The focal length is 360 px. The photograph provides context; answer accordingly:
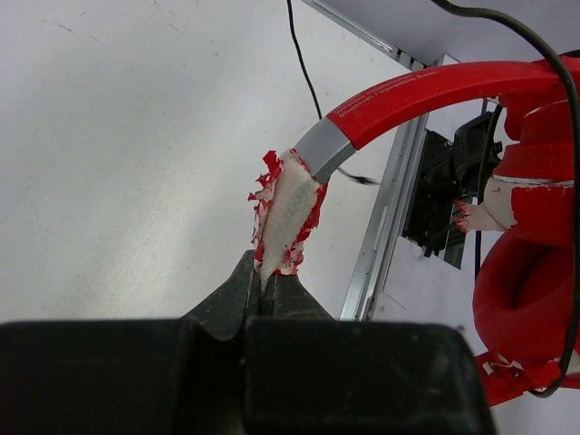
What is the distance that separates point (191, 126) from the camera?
459 mm

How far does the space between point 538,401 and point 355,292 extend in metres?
0.332

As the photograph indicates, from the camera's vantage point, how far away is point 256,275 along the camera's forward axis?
113mm

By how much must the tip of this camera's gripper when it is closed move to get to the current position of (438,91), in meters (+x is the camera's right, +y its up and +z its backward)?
(0.051, 0.055, 0.046)

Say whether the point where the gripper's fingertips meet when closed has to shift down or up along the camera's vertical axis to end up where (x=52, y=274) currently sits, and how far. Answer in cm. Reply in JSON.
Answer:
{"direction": "down", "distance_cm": 3.7}

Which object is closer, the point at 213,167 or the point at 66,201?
the point at 66,201

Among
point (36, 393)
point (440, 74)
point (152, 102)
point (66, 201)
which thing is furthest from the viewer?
point (152, 102)

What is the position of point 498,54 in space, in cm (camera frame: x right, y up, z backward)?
(39.3, 30.2, -64.0)

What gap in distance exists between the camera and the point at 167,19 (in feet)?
1.619

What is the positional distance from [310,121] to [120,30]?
0.282m

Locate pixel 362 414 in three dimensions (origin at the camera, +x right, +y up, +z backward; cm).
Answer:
(0.7, -1.6, -2.9)

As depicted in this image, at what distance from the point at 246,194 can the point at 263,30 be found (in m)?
0.276

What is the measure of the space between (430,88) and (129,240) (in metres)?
0.364

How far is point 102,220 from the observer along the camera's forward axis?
38.9 centimetres

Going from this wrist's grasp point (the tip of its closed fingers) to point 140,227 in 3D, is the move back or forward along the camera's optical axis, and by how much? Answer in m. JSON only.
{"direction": "forward", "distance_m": 0.252}

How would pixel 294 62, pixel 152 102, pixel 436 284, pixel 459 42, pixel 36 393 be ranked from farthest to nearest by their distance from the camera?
pixel 459 42 > pixel 294 62 > pixel 436 284 > pixel 152 102 > pixel 36 393

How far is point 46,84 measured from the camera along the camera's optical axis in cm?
41.2

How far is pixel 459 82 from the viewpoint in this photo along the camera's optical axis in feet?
0.343

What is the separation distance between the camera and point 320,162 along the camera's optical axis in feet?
0.344

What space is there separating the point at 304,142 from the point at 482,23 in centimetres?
67.2

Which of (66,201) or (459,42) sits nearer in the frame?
(66,201)

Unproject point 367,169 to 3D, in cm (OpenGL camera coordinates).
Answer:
(12.6, 7.6, -53.4)

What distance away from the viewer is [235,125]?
1.577ft

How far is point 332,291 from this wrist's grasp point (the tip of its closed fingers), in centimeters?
32.3

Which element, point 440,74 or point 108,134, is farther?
point 108,134

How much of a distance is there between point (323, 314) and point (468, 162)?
1.419 ft

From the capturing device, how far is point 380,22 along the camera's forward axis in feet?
2.119
